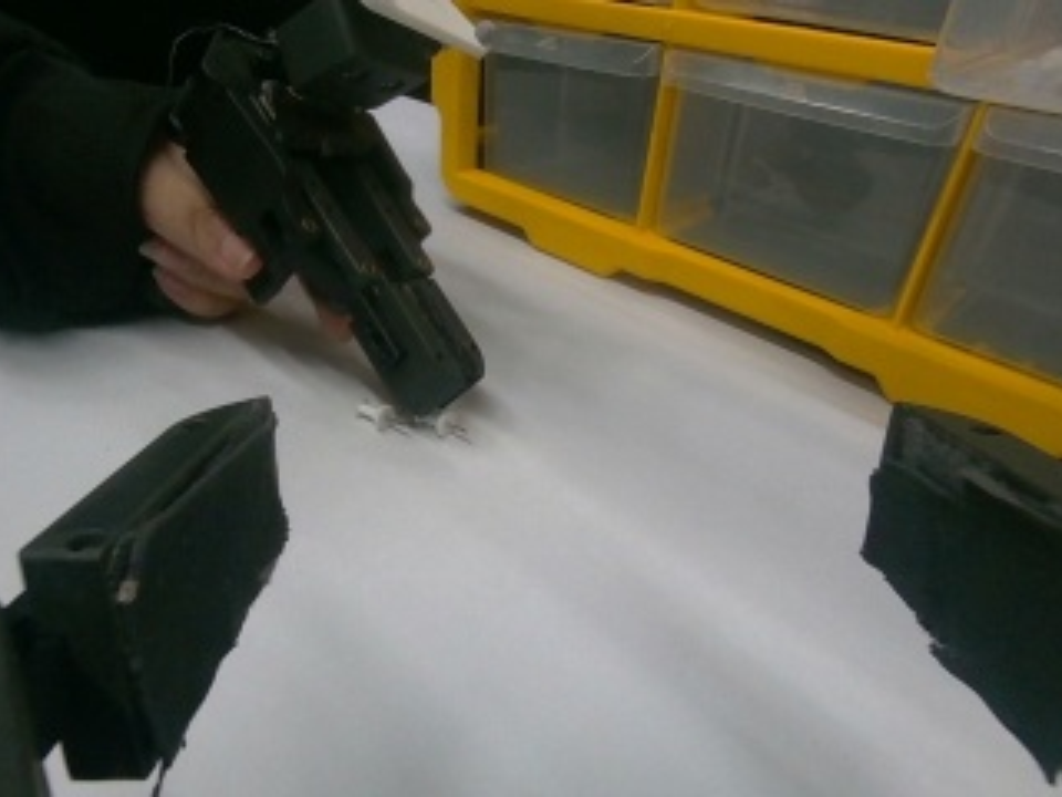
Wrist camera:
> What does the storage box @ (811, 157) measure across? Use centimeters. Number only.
11.0
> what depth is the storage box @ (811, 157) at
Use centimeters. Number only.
27.8
